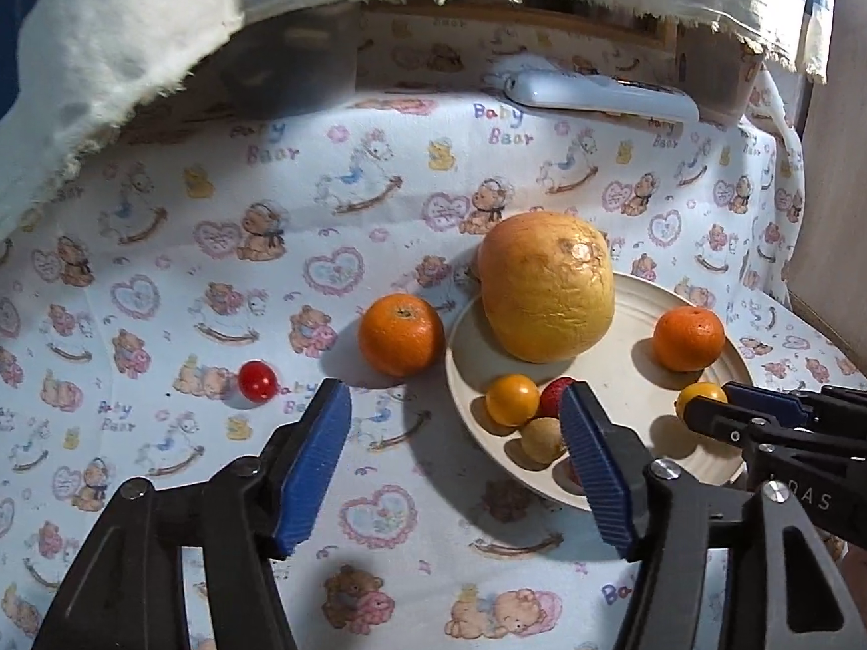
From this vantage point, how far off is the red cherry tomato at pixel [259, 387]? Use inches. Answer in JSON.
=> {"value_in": 8.1}
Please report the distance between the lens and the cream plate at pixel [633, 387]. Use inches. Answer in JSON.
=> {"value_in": 9.0}
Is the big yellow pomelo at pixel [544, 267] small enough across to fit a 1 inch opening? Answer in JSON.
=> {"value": false}
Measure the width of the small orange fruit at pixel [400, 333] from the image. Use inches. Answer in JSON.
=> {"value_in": 1.9}
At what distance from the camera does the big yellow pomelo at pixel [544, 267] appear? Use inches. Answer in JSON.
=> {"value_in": 7.7}
